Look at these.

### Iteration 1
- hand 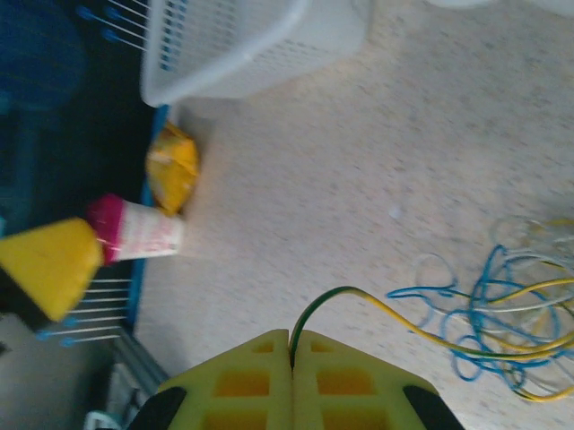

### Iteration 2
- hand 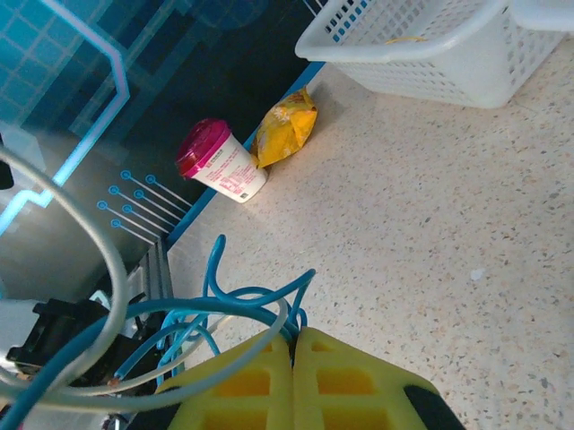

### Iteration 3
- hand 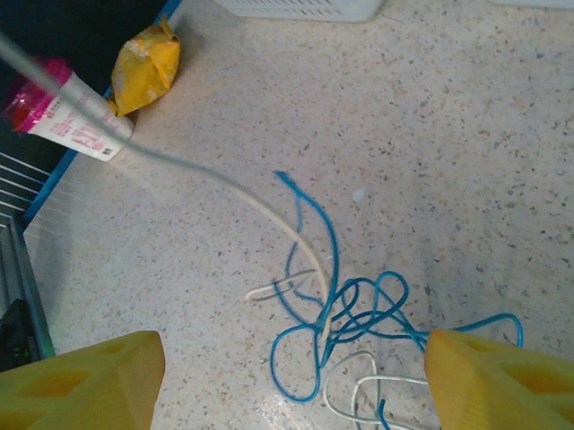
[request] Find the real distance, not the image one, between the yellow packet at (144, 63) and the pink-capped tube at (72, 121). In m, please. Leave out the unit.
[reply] 0.103
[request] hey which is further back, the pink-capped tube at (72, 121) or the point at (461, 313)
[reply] pink-capped tube at (72, 121)
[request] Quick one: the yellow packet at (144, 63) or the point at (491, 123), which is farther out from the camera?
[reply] yellow packet at (144, 63)
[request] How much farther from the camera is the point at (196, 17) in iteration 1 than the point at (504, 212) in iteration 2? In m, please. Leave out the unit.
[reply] 0.174
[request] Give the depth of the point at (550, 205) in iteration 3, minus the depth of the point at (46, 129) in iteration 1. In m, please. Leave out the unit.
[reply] -0.387
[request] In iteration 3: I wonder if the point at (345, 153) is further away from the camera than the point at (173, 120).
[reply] Nope.
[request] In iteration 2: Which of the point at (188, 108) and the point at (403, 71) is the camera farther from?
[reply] point at (188, 108)
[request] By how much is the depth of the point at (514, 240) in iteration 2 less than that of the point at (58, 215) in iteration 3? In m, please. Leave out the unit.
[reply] 0.243
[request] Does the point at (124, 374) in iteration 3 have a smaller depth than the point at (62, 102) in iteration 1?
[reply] Yep.
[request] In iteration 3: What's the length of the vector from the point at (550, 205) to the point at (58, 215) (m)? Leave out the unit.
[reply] 0.533
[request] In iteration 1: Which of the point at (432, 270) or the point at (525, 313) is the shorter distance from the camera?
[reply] point at (525, 313)
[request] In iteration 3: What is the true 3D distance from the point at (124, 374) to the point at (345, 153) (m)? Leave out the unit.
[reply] 0.197
